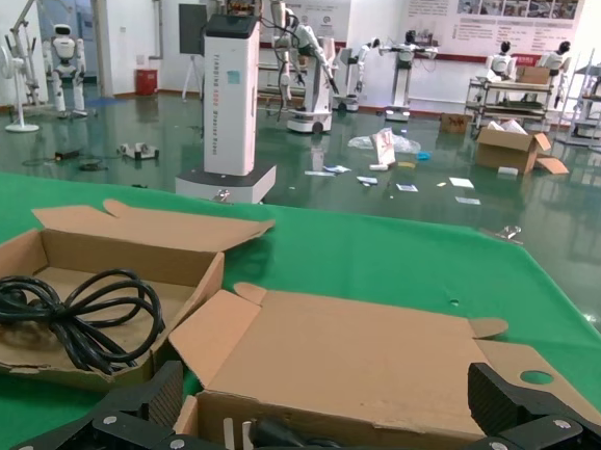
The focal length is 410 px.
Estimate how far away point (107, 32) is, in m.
6.193
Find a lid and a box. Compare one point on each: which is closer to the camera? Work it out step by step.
Lid: at (163, 229), depth ≈ 62.8 cm
Box: at (171, 247), depth ≈ 50.7 cm
Comparison: 50.7 < 62.8
Closer: box
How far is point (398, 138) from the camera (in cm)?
497.0
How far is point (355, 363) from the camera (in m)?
0.373
